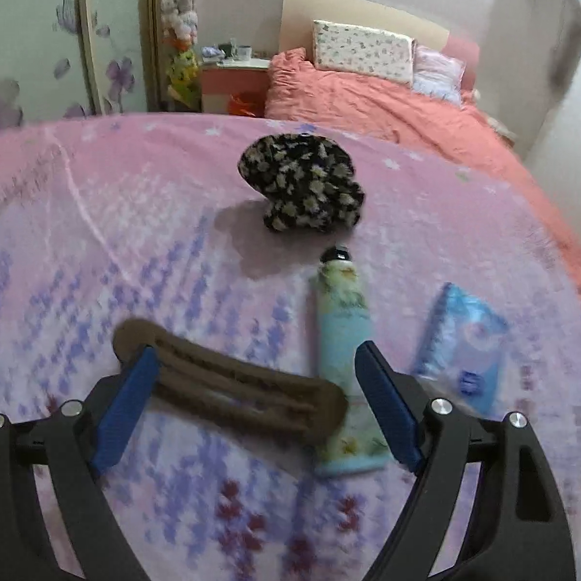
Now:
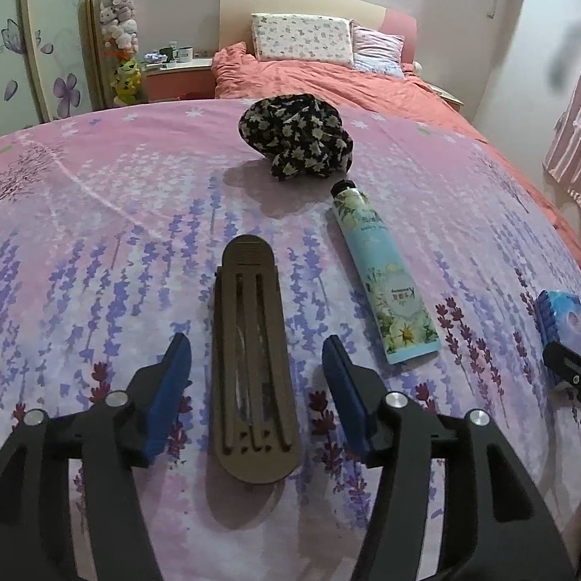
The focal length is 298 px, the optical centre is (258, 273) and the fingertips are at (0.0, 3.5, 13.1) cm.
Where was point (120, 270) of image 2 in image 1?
[87, 310]
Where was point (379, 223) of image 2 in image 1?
[360, 309]
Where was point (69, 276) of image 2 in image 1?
[45, 304]
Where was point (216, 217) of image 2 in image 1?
[191, 268]
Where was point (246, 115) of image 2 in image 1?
[247, 152]
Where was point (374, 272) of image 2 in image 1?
[332, 371]
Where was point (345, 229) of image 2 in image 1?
[320, 309]
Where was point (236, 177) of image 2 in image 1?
[228, 219]
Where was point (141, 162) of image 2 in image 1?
[141, 186]
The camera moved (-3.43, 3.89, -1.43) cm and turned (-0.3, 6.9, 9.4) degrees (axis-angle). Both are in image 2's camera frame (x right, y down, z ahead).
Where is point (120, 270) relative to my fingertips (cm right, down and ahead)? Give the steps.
In image 1: (87, 310)
Lens distortion: too large to triangulate
Depth by eye ≈ 15.1 cm
Right of the camera ≈ -7.6 cm
Down from the camera ≈ -0.1 cm
Offset = (right, down, depth) − fingertips = (-7.6, -0.1, 15.1) − (0.0, 3.5, 13.1) = (-7.6, -3.6, 2.0) cm
Between the fingers? no
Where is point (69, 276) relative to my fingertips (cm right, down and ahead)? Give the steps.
In image 1: (45, 304)
Lens distortion: too large to triangulate
Depth by eye ≈ 14.6 cm
Right of the camera ≈ -10.8 cm
Down from the camera ≈ 0.2 cm
Offset = (right, down, depth) − fingertips = (-10.8, 0.2, 14.6) − (0.0, 3.5, 13.1) = (-10.8, -3.3, 1.5) cm
Between the fingers? no
